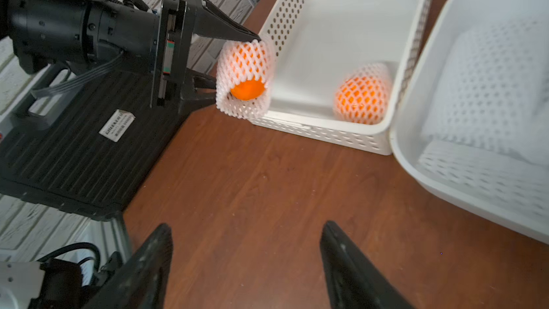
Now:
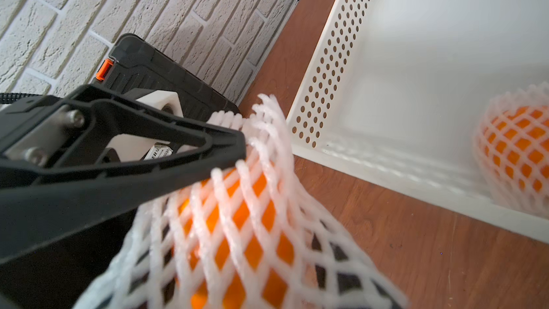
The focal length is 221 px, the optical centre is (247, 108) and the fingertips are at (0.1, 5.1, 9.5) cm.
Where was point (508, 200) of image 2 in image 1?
[341, 118]
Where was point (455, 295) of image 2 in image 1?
[316, 188]
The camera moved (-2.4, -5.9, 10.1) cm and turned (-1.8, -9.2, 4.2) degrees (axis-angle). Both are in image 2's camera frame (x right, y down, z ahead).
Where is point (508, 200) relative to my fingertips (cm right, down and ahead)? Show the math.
Match in image 1: (341, 118)
Lens distortion: small
With the camera's turn undone = (341, 118) rotated by (1.8, 9.2, -4.2) degrees = (387, 103)
Shift in x = 387 - 508 = -121 px
Pixels from centre = 387 - 247 = 140 px
Depth = (focal length * move right - pixels from centre * move ahead) / shift = (221 * (-2.4) - 140 * 10.1) / (-121) = (-530.4 - 1414) / (-121) = -1944.4 / (-121) = 16.1 cm
Right of the camera: about 19.0 cm
Down from the camera: about 6.2 cm
From the fingertips = (right, down, depth) - fingertips = (19.0, 6.2, 16.1) - (0.1, 5.1, 9.5) = (18.9, 1.1, 6.6) cm
Between the fingers? no
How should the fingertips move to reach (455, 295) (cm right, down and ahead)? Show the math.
Match in image 1: (316, 188)
Lens distortion: small
With the camera's turn undone = (316, 188) rotated by (1.8, 9.2, -4.2) degrees = (362, 179)
Shift in y = 179 - 295 = -116 px
Pixels from centre = 179 - 108 = 71 px
Depth = (focal length * move down - pixels from centre * move ahead) / shift = (221 * (-5.9) - 71 * 10.1) / (-116) = (-1303.9 - 717.1) / (-116) = -2021 / (-116) = 17.4 cm
Right of the camera: about 16.4 cm
Down from the camera: about 13.7 cm
From the fingertips = (right, down, depth) - fingertips = (16.4, 13.7, 17.4) - (0.1, 5.1, 9.5) = (16.3, 8.6, 7.9) cm
Between the fingers? no
